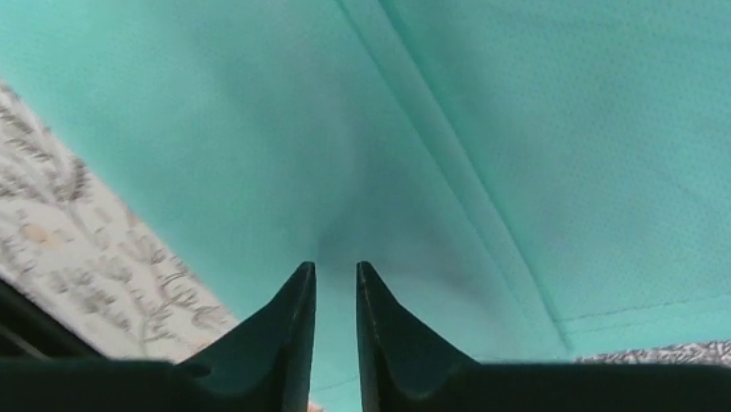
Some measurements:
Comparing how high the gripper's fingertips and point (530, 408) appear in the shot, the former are higher.
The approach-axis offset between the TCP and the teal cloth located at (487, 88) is 1.2 cm.
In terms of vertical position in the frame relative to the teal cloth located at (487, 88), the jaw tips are further down.
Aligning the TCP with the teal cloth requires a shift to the right.
